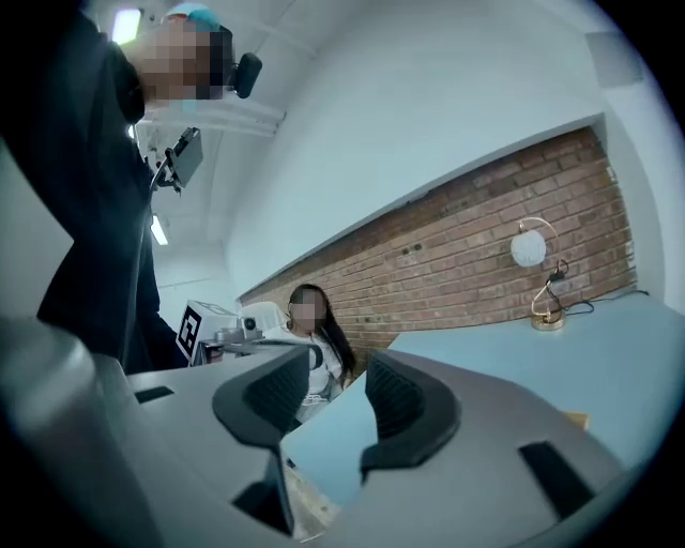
Which is nearer to us in this shot, point (267,321) or point (233,226)?
Answer: point (267,321)
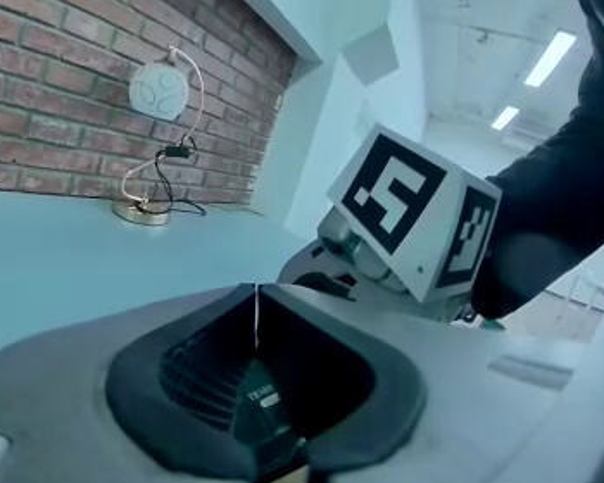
Which is nearer to us in this shot, point (151,278) or point (183,323)?
Answer: point (183,323)
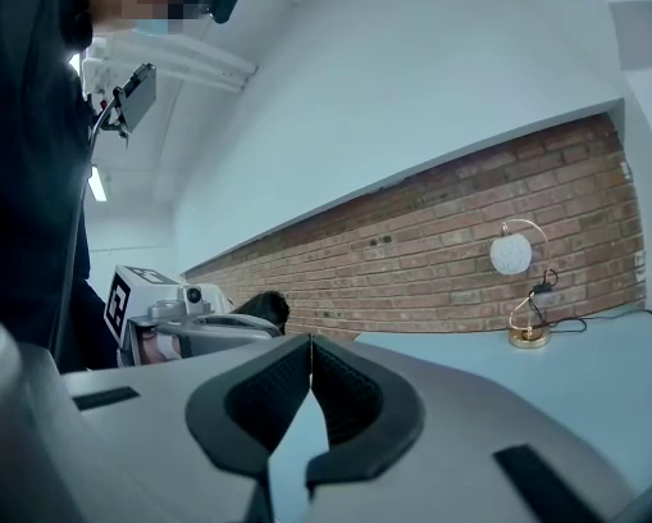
Which is nearer to us in this shot, point (196,148) or point (249,369)?
Answer: point (249,369)
